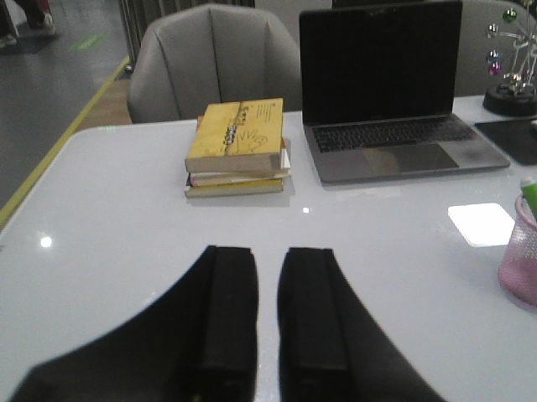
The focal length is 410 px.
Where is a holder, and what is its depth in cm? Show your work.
Position in the image: (520, 263)
Edges: (517, 198), (517, 298)
Apparent size = 298 - 198 = 100 px
Actual size ≈ 10.9 cm
Distance from the camera = focal length · actual size / apparent size = 410 · 10.9 / 100 = 44.7 cm
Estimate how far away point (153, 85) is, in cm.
103.9
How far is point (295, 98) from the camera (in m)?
1.090
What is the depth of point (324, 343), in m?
0.075
